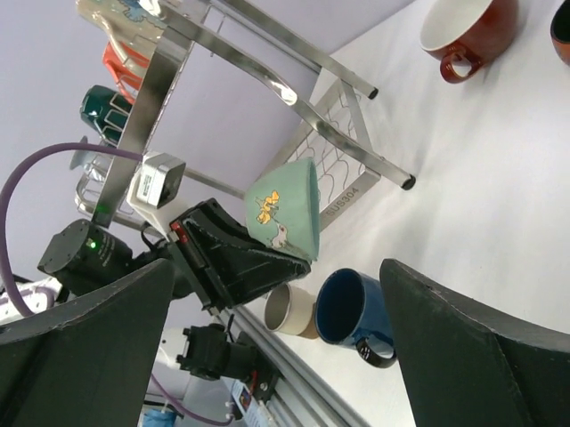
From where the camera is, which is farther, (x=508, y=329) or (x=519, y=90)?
(x=519, y=90)

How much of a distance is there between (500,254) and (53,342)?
1.258ft

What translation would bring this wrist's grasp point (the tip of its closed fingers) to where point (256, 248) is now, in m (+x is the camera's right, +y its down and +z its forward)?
(-0.022, 0.009, 0.172)

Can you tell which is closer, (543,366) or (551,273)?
(543,366)

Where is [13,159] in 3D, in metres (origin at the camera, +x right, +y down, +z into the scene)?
(-0.589, -0.124, 0.749)

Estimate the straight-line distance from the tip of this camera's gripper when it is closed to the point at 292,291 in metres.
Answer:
0.37

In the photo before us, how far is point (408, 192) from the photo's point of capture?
1.635 feet

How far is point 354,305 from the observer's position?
0.45m

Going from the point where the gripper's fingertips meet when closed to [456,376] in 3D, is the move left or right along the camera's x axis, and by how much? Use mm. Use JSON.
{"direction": "right", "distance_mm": 46}

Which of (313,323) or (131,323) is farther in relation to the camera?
(313,323)

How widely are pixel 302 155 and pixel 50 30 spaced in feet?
2.03

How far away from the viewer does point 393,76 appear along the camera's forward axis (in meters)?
0.65

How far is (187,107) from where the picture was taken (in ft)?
2.93

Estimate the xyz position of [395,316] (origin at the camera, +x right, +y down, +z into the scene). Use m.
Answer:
(0.042, 0.037, 0.131)

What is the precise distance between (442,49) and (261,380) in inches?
23.14

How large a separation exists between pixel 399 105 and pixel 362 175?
0.650 ft

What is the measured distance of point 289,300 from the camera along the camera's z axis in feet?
1.82

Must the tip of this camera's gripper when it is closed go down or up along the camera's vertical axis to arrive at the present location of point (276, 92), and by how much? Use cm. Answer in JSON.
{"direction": "up", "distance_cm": 17.8}

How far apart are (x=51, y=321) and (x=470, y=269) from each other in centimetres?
38.7

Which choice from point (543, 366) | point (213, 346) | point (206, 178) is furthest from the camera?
point (206, 178)

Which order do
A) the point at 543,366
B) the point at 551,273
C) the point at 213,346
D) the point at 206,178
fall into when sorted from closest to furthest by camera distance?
the point at 543,366, the point at 551,273, the point at 213,346, the point at 206,178

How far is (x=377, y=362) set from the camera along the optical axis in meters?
0.35

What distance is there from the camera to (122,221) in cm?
62.2

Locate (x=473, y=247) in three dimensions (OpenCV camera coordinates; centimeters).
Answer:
(20.5, 3.4, 37.8)

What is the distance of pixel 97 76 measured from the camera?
0.80 m

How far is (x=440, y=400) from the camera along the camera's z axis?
0.311ft

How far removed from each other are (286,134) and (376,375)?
73.5 cm
